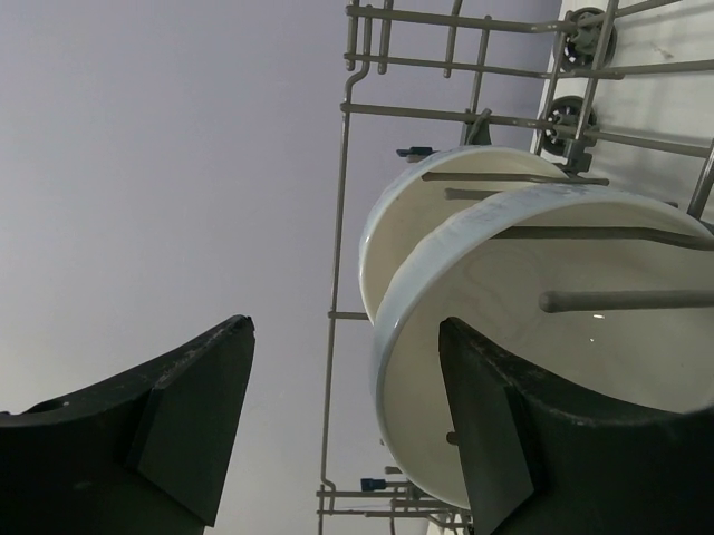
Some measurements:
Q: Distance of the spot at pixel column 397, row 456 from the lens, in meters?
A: Looks like 0.144 m.
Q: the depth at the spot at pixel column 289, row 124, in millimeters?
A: The spot at pixel column 289, row 124 sits about 383 mm away.
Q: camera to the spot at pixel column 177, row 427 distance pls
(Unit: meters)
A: It's about 0.093 m away.
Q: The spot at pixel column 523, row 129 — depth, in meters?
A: Around 0.381 m.
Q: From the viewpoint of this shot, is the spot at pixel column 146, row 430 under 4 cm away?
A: Nope
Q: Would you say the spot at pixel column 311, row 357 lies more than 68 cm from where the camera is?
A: Nope
